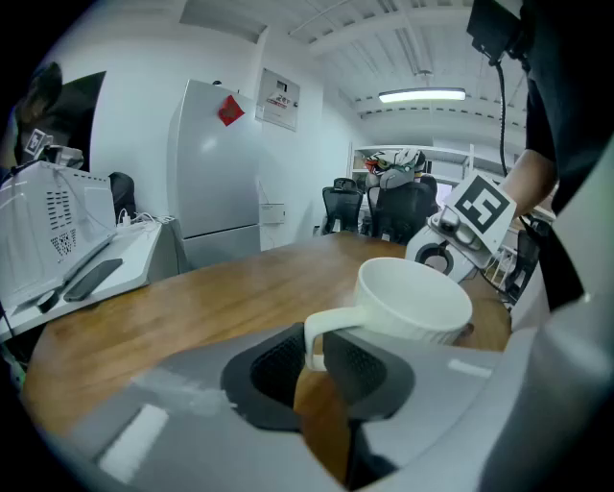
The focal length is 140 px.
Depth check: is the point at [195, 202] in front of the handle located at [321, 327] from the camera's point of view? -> No
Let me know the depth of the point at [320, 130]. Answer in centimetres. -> Around 155.2 centimetres
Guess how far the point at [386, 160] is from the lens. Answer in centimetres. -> Around 71.2 centimetres
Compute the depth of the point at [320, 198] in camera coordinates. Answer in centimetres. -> Around 195.6 centimetres
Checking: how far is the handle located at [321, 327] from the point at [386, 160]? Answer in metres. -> Around 0.946 metres
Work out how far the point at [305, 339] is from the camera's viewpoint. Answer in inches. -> Around 3.8 inches
